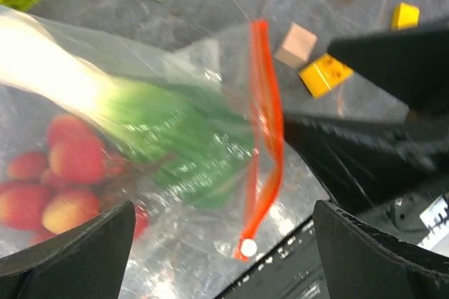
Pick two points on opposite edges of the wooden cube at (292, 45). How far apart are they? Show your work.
Physical span ≈ 3.2 cm
Edges: (283, 40), (310, 54)
Span in the image = √((310 - 283)² + (54 - 40)²) = 30 px
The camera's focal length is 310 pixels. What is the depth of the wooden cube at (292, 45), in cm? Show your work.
Depth = focal length · physical span / span in the image = 310 · 3.2 / 30 = 33.1 cm
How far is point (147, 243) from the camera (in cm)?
32.5
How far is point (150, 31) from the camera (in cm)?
32.4
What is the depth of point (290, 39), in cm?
32.0
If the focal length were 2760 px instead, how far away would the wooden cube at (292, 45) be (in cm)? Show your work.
Depth = focal length · physical span / span in the image = 2760 · 3.2 / 30 = 294.4 cm
